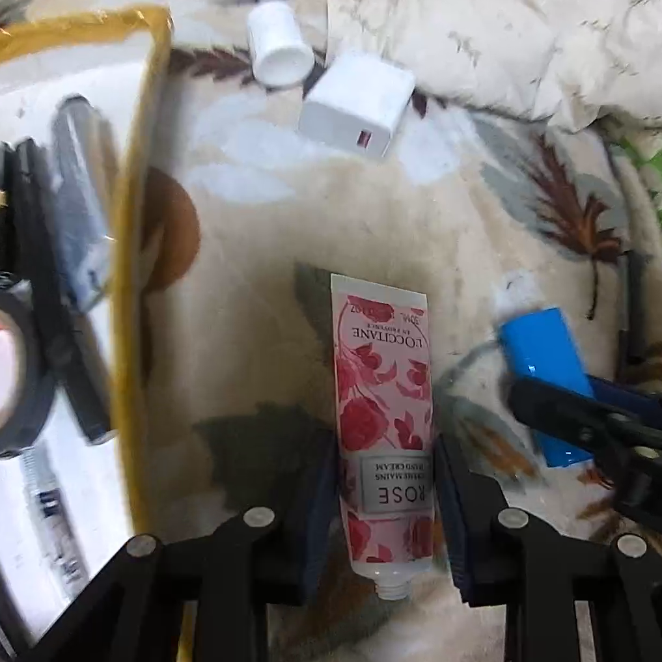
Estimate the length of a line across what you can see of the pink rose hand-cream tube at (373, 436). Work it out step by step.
True size ~ 2.9 cm
Endpoints: (338, 438), (431, 434)
Apparent size = sqrt((431 - 338)**2 + (438 - 434)**2) = 93 px
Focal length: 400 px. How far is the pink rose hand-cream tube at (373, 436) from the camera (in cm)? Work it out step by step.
Depth = focal length * true size / apparent size = 400 * 2.9 / 93 = 12.5 cm
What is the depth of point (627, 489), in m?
0.086
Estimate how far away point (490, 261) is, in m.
0.190
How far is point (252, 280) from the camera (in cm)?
14.9
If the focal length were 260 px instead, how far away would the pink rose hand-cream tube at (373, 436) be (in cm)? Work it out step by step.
Depth = focal length * true size / apparent size = 260 * 2.9 / 93 = 8.1 cm
